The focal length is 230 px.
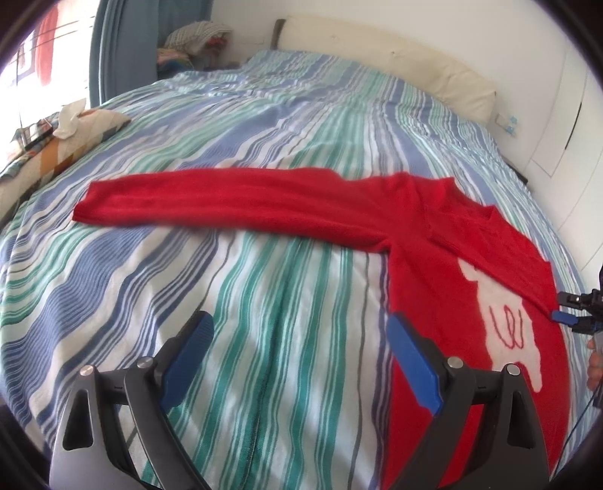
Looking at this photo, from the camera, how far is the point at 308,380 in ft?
0.384

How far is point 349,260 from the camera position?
18.6 cm

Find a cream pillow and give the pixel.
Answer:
[414, 63]

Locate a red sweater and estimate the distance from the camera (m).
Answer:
[445, 241], 0.225 m

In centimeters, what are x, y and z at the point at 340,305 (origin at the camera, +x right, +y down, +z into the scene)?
(2.9, 3.8, 15.5)

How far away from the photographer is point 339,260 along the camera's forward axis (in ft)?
0.602

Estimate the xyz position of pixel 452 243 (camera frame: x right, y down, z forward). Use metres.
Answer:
(0.179, -0.009, 0.226)

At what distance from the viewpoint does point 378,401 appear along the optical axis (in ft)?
0.369

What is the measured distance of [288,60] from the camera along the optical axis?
1.087 meters

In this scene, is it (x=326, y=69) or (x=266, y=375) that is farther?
(x=326, y=69)

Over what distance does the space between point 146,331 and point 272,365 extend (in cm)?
8.0

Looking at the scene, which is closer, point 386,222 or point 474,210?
point 386,222

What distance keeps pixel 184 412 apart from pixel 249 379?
43 millimetres

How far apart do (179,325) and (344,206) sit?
0.590ft

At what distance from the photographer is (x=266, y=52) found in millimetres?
1177

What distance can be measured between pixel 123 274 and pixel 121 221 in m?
0.065

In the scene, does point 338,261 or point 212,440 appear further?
point 338,261

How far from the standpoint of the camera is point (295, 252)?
17.9 centimetres

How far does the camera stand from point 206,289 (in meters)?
0.146
